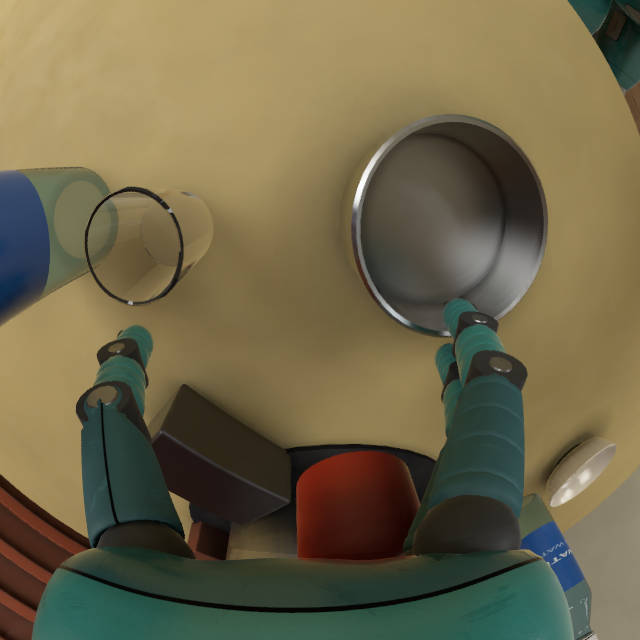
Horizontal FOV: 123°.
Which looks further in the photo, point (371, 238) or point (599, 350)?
point (599, 350)

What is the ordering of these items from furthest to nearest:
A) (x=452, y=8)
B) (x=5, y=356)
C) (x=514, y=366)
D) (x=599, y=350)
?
(x=599, y=350) → (x=5, y=356) → (x=452, y=8) → (x=514, y=366)

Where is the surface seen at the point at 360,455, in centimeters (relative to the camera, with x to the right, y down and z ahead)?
(1.3, 4.5, 9.2)

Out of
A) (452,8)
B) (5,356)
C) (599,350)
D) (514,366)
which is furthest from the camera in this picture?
(599,350)

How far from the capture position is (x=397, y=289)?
162mm

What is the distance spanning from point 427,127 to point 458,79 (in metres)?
0.06

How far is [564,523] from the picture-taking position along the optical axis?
18.28 inches

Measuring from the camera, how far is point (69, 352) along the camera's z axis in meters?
0.17

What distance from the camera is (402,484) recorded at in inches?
3.31

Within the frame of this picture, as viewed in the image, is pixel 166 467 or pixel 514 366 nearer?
pixel 514 366

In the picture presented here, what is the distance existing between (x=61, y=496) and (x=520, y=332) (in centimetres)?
59.5

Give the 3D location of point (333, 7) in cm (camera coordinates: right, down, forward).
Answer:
(0.7, -16.5, 9.5)

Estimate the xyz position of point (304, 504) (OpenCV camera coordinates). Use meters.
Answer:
(-0.005, 0.060, 0.085)

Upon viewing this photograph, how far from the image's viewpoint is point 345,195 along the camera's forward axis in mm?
132

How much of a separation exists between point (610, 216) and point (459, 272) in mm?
163

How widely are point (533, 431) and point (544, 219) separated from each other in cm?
23.6

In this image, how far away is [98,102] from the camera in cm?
10.5

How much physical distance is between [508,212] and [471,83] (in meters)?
0.08

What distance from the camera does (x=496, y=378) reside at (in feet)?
0.21

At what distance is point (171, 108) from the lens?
0.12m

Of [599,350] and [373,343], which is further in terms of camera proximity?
[599,350]

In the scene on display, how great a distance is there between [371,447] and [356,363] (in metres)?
0.08

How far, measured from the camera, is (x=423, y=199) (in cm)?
14.1
